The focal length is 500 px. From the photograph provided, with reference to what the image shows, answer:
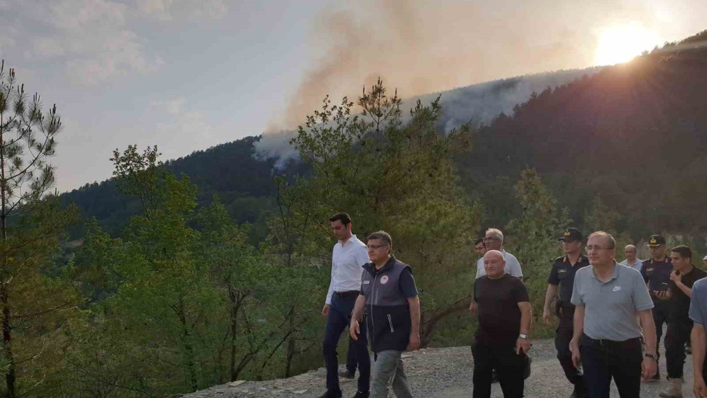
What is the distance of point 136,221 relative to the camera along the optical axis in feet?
53.8

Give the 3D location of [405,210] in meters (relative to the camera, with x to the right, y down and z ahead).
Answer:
(1.23, 0.28, 11.77)

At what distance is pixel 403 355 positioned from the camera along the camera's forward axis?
8.76 m

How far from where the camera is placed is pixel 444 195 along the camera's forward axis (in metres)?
14.2

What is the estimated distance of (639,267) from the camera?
299 inches

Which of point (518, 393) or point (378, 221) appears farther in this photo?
point (378, 221)

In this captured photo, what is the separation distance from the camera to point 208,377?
12.2m

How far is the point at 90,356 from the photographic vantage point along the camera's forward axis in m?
13.7

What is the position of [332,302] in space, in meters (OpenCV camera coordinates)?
(-0.22, 1.12, 5.43)

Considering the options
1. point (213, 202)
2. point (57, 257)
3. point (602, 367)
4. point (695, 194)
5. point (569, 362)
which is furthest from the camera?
point (695, 194)

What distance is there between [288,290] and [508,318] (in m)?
7.82

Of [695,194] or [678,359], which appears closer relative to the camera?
[678,359]

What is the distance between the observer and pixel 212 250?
13336 mm

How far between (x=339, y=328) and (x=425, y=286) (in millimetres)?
6843

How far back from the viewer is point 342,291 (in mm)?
5348

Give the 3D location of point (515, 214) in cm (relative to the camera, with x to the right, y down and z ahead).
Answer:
(1472, 138, 4547)

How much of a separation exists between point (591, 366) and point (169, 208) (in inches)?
595

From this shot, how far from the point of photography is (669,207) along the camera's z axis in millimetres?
60344

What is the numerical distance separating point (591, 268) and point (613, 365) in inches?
27.6

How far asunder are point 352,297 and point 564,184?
226 feet

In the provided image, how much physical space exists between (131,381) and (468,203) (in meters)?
12.7

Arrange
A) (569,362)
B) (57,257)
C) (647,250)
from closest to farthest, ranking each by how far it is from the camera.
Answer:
(569,362) < (57,257) < (647,250)

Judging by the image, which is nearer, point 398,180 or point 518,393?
point 518,393
